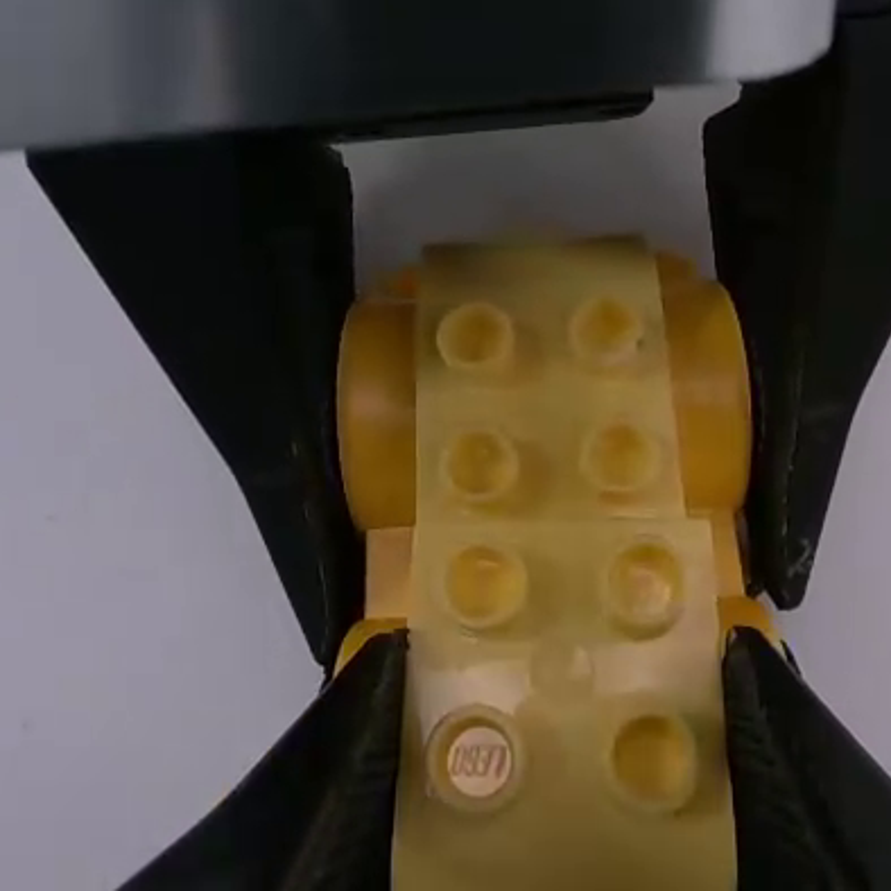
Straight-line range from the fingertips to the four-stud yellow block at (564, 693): 0.3 inches.
